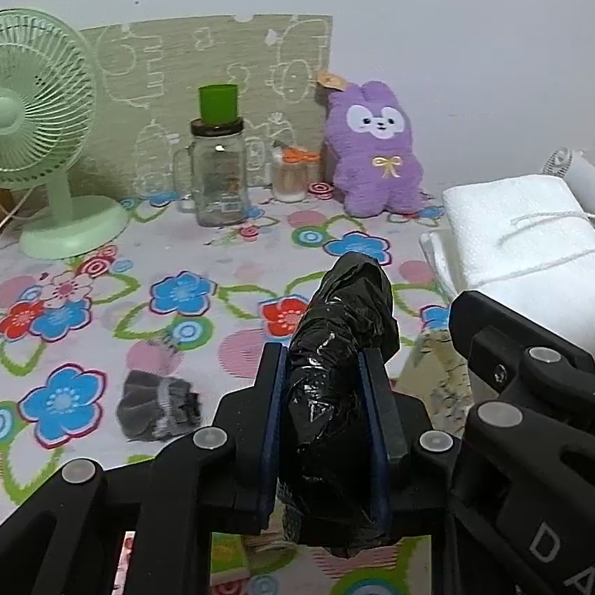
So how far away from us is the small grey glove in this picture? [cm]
about 27.1 cm
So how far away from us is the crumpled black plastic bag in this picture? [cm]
about 11.0 cm
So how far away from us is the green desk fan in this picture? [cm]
about 37.1 cm
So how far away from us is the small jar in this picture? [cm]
about 63.8 cm
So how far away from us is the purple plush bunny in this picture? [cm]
about 60.5 cm
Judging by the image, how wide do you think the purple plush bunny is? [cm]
about 11.7 cm
